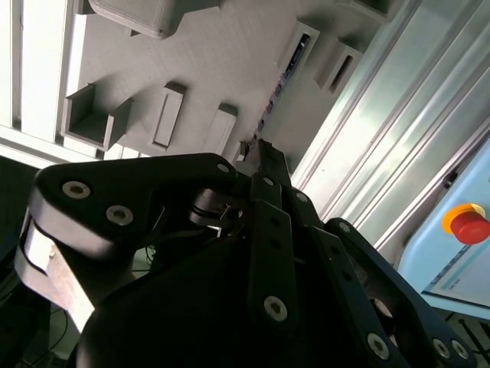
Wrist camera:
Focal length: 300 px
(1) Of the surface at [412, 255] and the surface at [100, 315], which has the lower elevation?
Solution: the surface at [412, 255]
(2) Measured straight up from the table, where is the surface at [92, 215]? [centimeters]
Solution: 20.2 cm
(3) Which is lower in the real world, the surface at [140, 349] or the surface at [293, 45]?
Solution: the surface at [293, 45]
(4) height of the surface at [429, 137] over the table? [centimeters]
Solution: 0.0 cm
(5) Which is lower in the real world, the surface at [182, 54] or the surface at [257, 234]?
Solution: the surface at [182, 54]
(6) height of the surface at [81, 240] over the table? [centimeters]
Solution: 20.6 cm
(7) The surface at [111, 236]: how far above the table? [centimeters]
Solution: 20.6 cm
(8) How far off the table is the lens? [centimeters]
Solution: 25.7 cm
